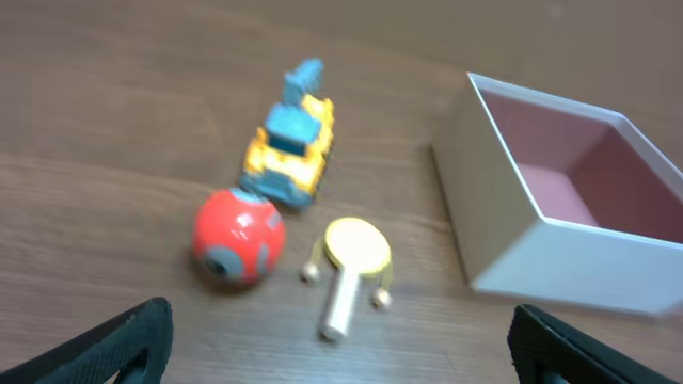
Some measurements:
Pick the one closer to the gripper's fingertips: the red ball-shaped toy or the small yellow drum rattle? the red ball-shaped toy
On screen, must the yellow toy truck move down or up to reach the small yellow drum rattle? down
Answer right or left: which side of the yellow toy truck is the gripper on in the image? right
